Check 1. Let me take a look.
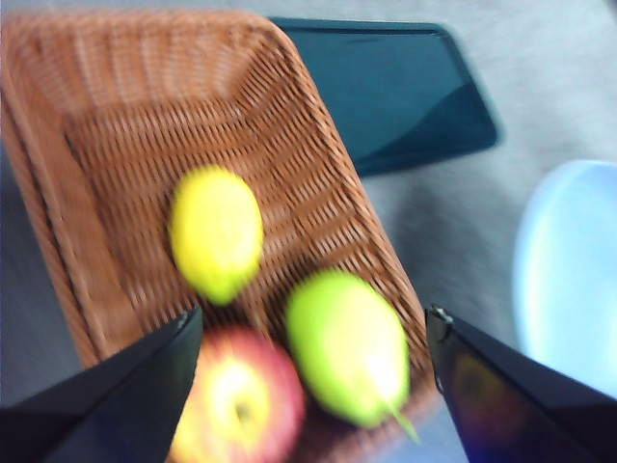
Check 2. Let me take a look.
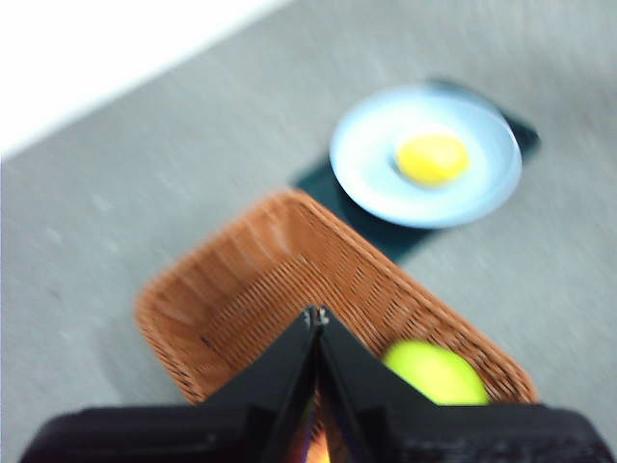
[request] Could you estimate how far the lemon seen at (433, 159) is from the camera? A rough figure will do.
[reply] around 460 millimeters
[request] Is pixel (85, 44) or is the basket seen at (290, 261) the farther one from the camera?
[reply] pixel (85, 44)
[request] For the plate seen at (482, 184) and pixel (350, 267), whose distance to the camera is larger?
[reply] the plate seen at (482, 184)
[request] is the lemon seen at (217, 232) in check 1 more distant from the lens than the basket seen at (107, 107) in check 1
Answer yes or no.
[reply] no
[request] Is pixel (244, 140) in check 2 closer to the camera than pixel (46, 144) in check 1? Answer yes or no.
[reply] no
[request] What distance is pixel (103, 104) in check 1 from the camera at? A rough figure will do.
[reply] around 301 millimeters
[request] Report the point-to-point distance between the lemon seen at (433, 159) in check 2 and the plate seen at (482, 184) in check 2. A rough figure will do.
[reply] around 68 millimeters
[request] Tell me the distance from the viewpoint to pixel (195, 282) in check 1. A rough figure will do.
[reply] around 257 millimeters
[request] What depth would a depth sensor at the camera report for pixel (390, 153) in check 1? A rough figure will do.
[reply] around 414 millimeters
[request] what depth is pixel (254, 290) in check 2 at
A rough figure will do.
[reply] around 443 millimeters
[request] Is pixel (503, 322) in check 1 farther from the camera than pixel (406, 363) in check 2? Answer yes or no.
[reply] yes
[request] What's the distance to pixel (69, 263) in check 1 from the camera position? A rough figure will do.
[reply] around 215 millimeters
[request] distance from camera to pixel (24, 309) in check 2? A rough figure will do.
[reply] around 479 millimeters
